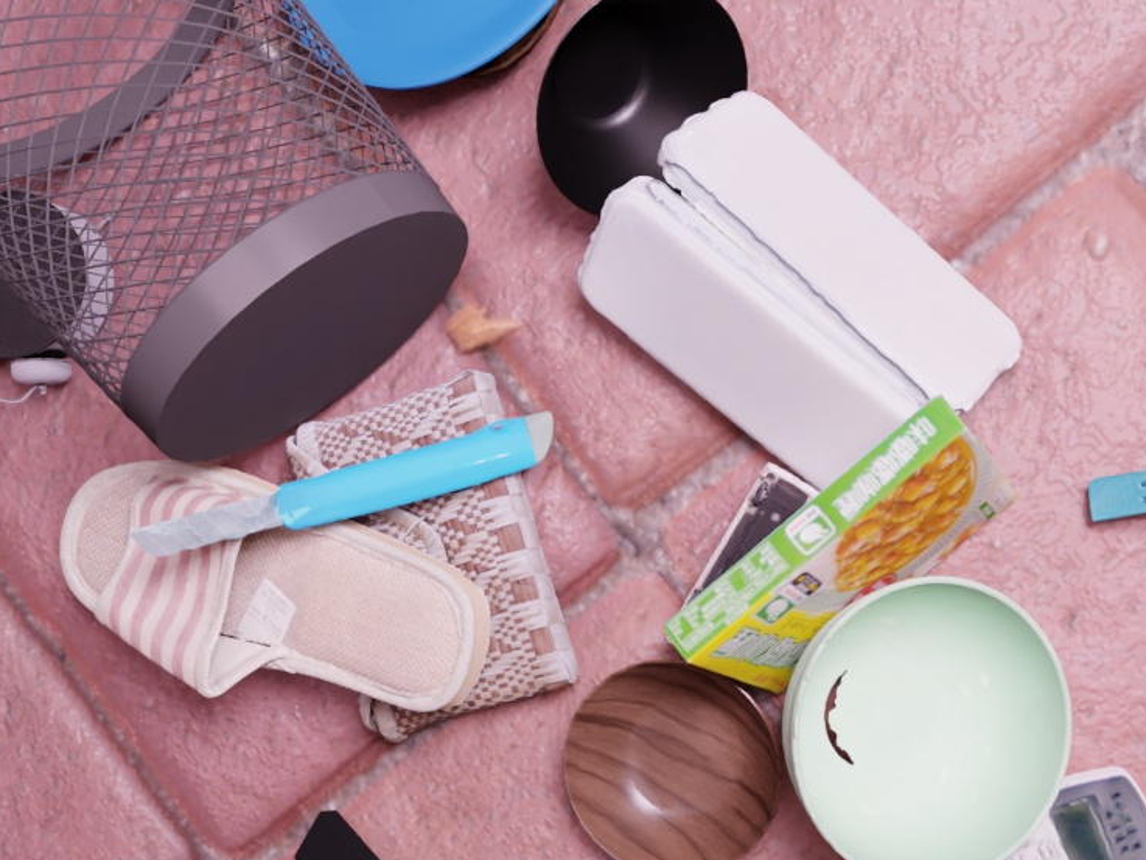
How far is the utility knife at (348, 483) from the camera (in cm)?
73.8
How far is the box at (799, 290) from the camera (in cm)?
74.9
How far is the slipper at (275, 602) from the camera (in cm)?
76.1
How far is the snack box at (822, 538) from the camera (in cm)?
70.5
